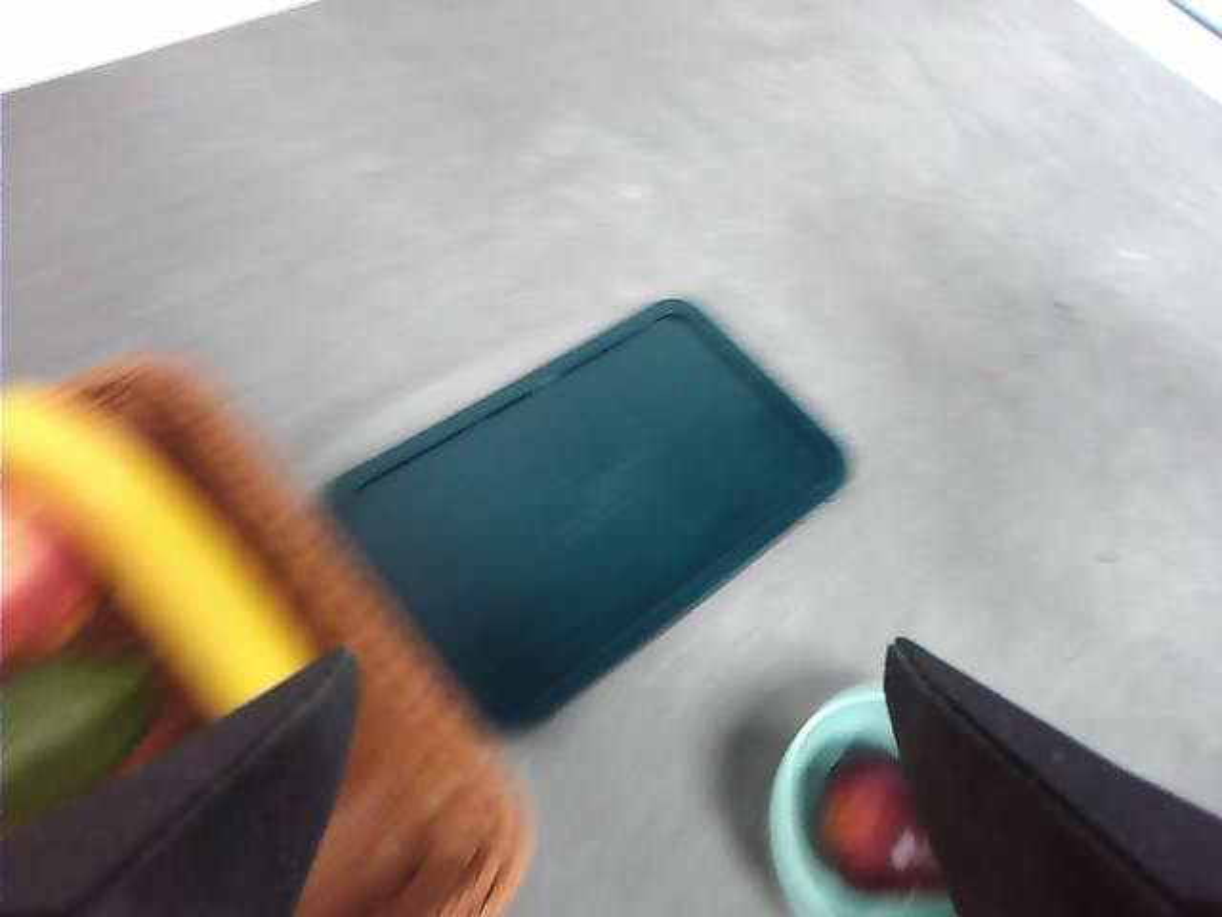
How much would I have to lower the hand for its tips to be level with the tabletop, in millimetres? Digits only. 294
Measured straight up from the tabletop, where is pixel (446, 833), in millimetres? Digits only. 36
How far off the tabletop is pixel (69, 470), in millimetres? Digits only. 70
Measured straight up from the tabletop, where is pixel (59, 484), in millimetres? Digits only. 69
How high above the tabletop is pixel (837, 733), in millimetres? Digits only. 26
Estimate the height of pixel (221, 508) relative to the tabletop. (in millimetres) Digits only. 31
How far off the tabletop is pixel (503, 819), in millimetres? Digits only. 66
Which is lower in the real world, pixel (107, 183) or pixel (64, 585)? pixel (107, 183)
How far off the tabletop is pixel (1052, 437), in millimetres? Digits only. 0
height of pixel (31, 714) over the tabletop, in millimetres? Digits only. 61
